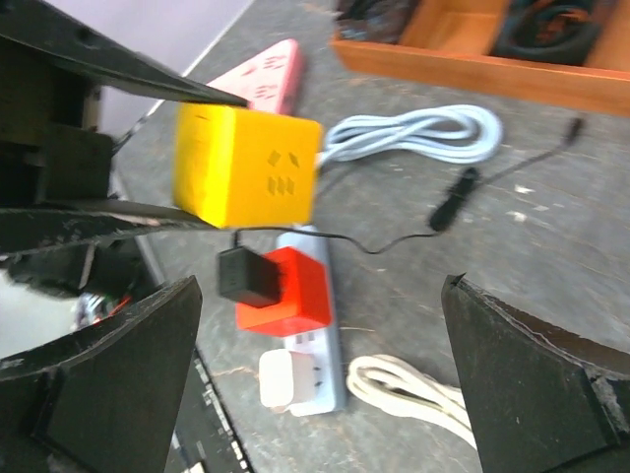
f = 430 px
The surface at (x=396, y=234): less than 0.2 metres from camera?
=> No.
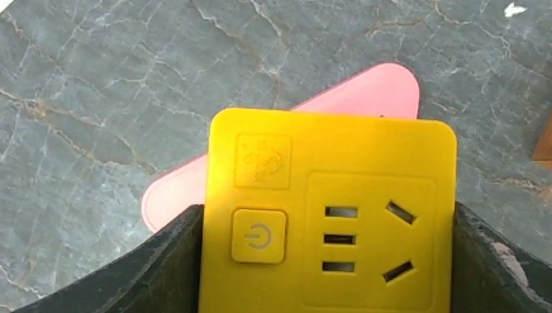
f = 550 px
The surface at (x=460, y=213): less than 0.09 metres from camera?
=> No.
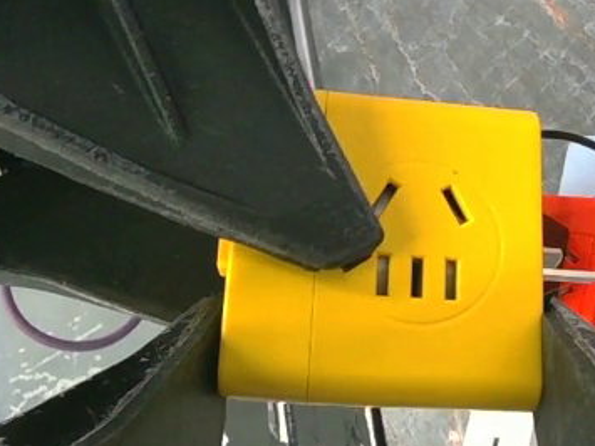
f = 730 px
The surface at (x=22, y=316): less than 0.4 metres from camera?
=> No.
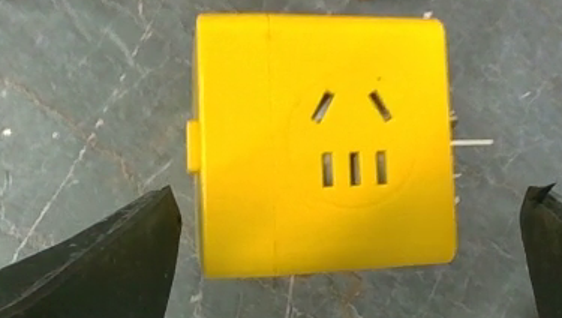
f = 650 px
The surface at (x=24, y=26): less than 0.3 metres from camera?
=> Yes.
